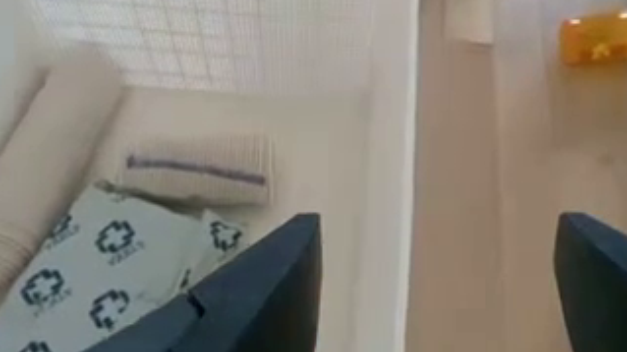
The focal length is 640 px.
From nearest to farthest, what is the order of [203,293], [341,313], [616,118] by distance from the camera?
1. [203,293]
2. [341,313]
3. [616,118]

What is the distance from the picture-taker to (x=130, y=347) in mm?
66

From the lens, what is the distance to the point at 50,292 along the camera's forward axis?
1.346 ft

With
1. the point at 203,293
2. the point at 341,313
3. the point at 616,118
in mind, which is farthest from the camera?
the point at 616,118

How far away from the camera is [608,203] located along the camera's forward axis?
0.487 m

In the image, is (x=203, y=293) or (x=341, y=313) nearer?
(x=203, y=293)

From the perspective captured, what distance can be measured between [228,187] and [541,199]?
24.0 centimetres

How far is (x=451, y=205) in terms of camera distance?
48.8 cm

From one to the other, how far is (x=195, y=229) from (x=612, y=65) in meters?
0.402

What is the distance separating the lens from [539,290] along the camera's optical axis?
0.450 m

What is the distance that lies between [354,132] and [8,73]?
0.265 m

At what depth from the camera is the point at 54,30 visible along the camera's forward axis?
512mm

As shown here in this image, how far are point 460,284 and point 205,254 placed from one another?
17.9 cm

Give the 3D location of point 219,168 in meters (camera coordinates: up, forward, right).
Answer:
(0.006, 0.466, -0.067)

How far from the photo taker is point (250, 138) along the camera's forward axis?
48.8cm

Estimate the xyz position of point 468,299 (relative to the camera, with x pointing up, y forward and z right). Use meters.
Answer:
(-0.087, 0.448, 0.110)

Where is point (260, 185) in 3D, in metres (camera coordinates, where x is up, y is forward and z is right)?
(-0.007, 0.469, -0.038)

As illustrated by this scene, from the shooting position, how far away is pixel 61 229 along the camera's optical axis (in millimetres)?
436

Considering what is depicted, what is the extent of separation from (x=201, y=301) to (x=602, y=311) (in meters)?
0.053

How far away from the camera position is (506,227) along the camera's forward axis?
1.564ft

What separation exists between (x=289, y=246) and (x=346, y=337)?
1.166 feet

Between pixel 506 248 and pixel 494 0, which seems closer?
pixel 506 248
